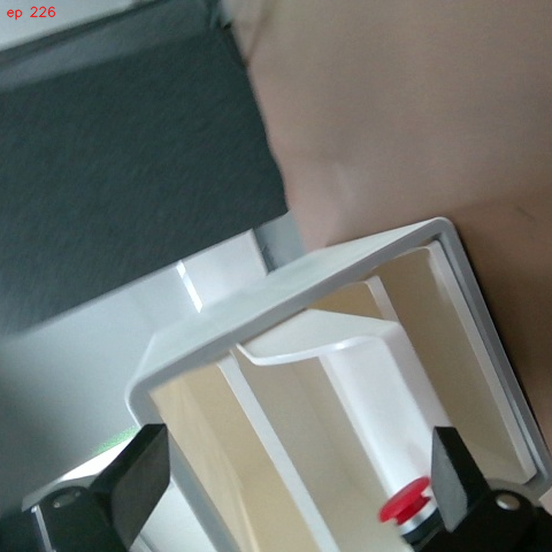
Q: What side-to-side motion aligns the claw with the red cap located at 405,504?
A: Right 56 mm
